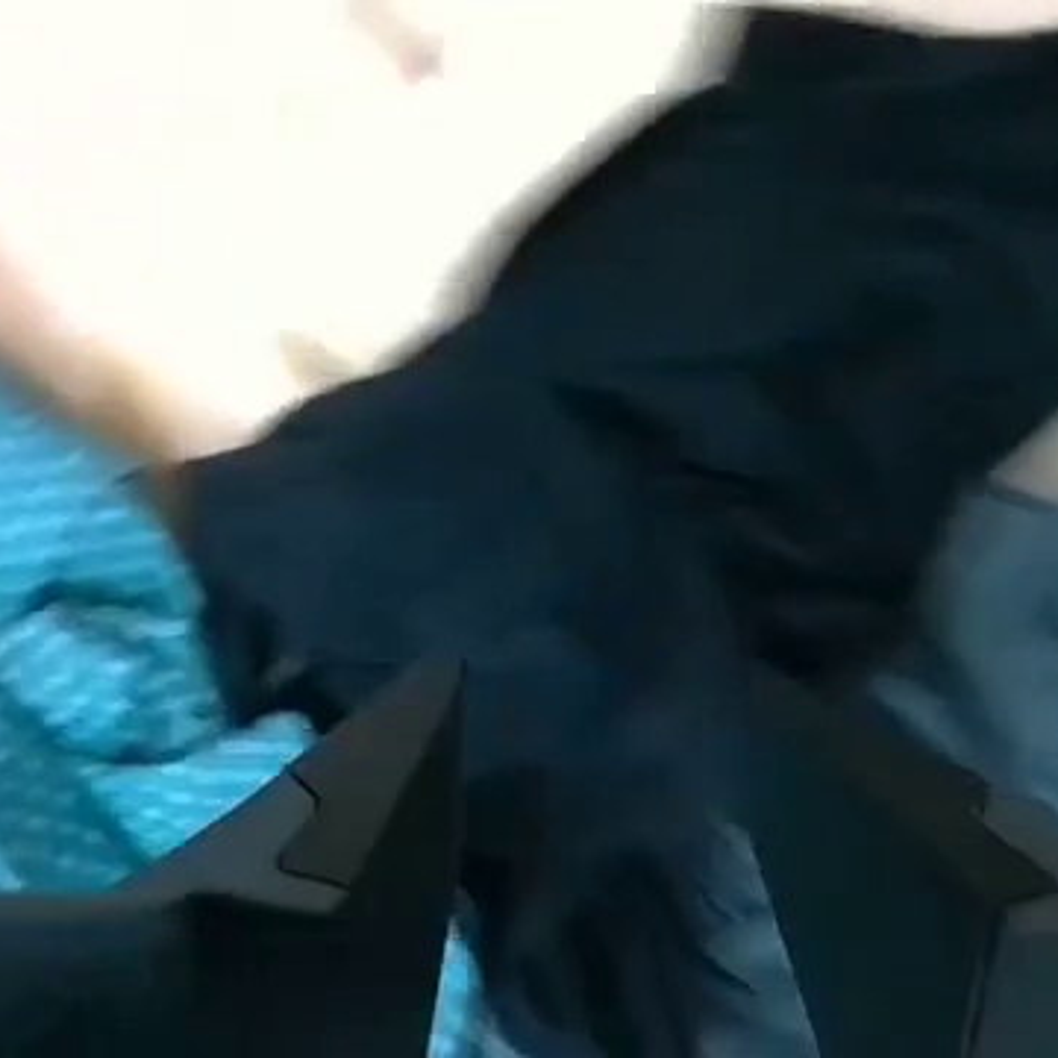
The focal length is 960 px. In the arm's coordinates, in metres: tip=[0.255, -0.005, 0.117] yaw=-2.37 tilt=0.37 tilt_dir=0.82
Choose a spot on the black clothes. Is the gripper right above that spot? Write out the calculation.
Black clothes: pixel (750, 383)
Going straight down, the gripper lands at: (746, 459)
Gap right in the image: about -0.002 m
Gap up in the image: about 0.016 m
Image right, in the arm's axes = (cos(yaw), sin(yaw)) = (cos(-2.37), sin(-2.37)) = (-0.717, -0.697)
Image up, in the arm's axes = (-sin(yaw), cos(yaw)) = (0.697, -0.717)
Move = gap right * image right + gap up * image up = -0.002 * (-0.717, -0.697) + 0.016 * (0.697, -0.717) = (0.013, -0.010) m
Target = tip + move = (0.255, -0.005) + (0.013, -0.010) = (0.268, -0.015) m
Length of the move = sqrt(0.013^2 + (-0.010)^2) = 0.016 m
Lined up (within 0.02 m)? 0.016 < 0.02, so yes
